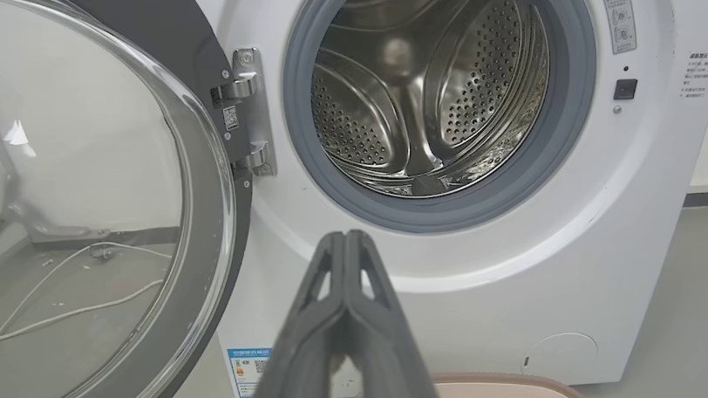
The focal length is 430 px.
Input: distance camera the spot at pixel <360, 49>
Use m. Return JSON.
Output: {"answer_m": 0.807}
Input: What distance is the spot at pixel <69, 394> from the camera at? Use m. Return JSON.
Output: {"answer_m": 0.312}
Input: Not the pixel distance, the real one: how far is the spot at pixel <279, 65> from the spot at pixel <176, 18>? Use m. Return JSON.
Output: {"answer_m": 0.130}
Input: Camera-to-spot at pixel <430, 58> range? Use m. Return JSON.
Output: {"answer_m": 0.815}
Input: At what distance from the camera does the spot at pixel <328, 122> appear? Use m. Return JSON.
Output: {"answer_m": 0.854}
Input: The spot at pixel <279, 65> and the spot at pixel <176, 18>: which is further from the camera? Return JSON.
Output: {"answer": "spot at pixel <279, 65>"}
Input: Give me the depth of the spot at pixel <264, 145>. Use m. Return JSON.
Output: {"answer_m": 0.483}
